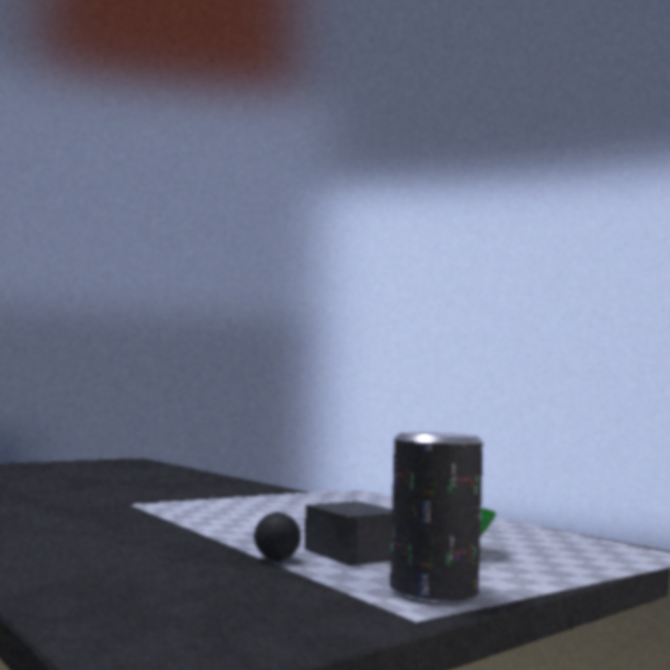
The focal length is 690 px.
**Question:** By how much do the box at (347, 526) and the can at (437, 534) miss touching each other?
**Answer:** Roughly 0.06 metres.

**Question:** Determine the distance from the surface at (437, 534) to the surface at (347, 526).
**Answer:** Roughly 0.12 metres.

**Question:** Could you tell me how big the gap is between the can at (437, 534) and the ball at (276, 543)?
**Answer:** Roughly 0.10 metres.

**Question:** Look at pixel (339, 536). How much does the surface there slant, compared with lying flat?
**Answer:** Roughly 90 deg.

